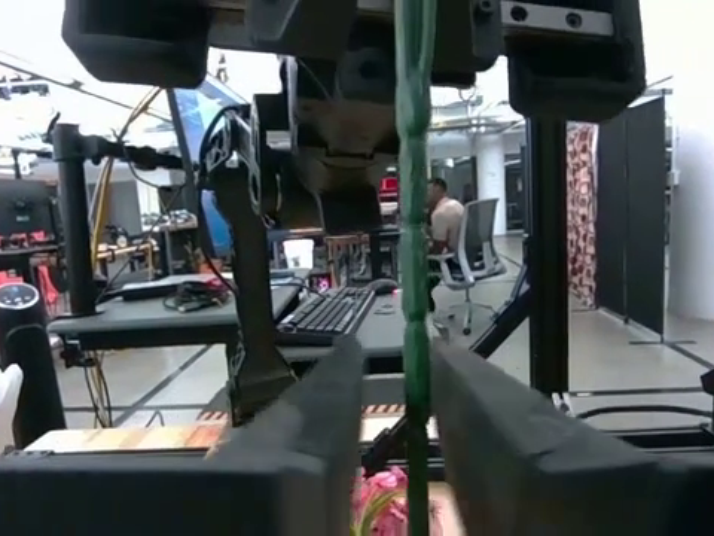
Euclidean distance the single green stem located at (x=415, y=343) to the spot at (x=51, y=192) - 435 centimeters
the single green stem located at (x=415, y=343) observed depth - 10 centimeters
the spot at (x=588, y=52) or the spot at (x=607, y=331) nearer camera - The spot at (x=588, y=52)
